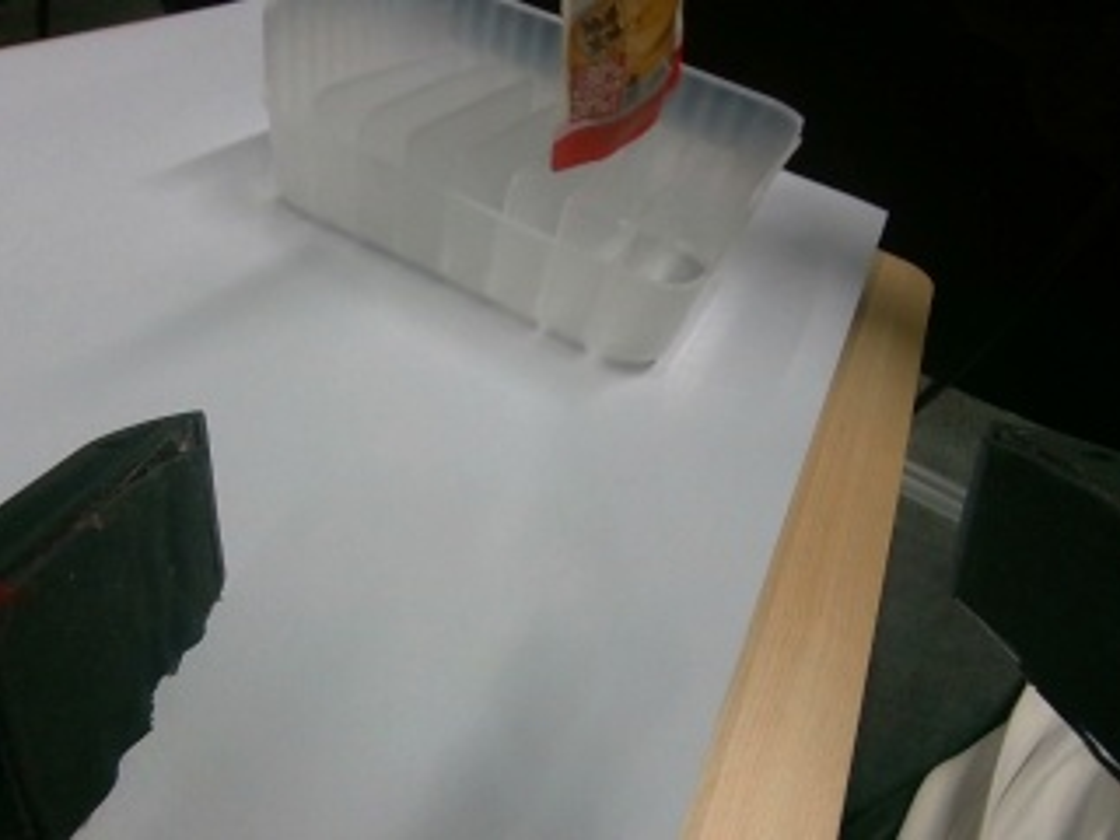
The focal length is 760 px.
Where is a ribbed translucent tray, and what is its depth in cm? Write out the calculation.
Position in the image: (414, 82)
Opposite edges: (266, 59), (727, 243)
Apparent span = sqrt((727 - 266)^2 + (243 - 59)^2) = 496 px
Physical span: about 25.0 cm
Depth = focal length * physical span / apparent span = 760 * 25.0 / 496 = 38.3 cm
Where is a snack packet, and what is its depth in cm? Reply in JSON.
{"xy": [600, 85], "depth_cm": 30.8}
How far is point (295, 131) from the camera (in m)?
0.346
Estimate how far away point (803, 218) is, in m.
0.504
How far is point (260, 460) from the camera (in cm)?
26.4
